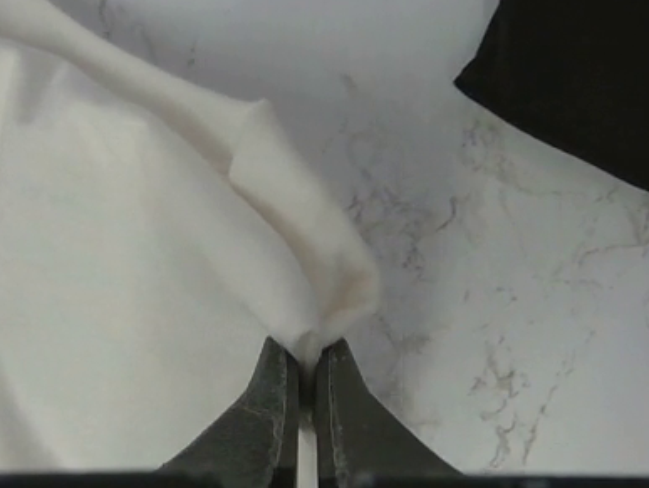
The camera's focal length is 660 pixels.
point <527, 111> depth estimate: 0.232 meters
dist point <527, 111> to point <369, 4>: 0.069 meters
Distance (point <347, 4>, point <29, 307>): 0.153 meters
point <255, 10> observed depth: 0.241 meters
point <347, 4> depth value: 0.241 meters
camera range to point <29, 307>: 0.211 meters
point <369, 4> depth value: 0.241 meters
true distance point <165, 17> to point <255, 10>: 0.033 meters
